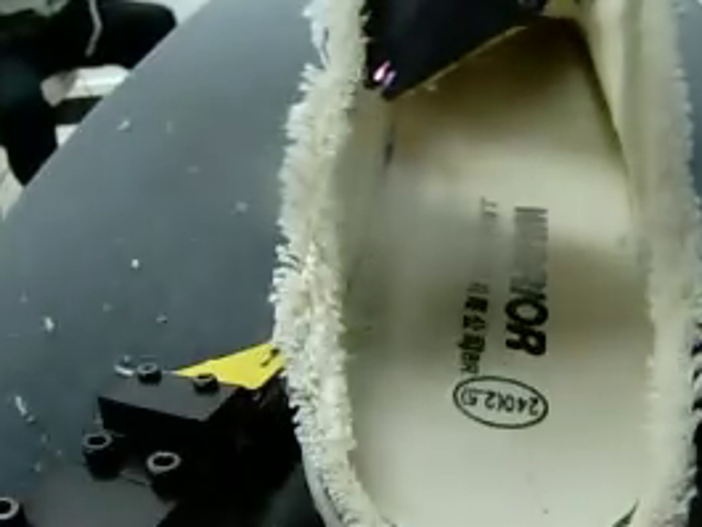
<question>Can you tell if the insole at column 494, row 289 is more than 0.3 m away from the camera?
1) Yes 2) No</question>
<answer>2</answer>
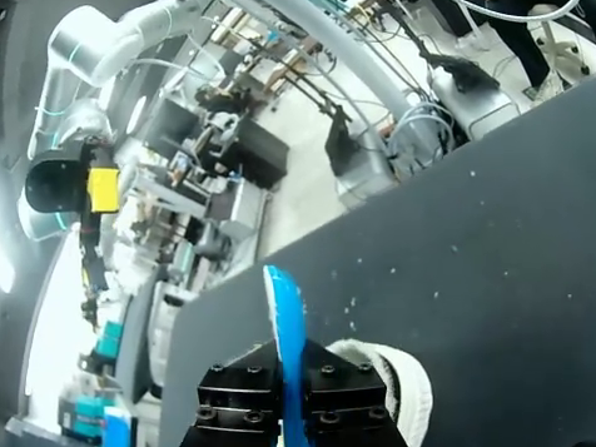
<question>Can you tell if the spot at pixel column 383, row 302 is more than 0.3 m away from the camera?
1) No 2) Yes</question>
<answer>1</answer>
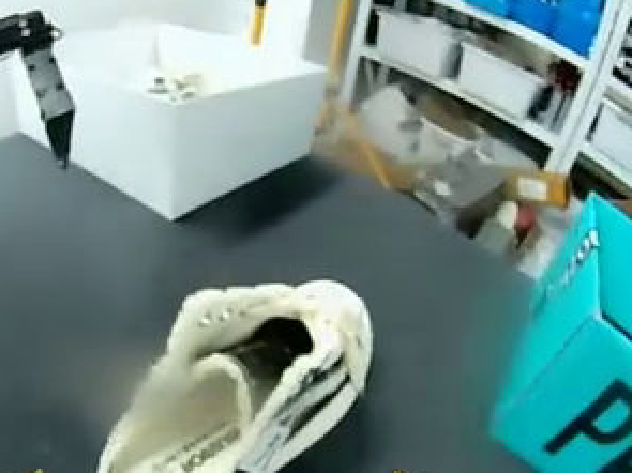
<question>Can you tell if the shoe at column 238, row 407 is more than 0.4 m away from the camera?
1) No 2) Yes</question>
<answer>1</answer>
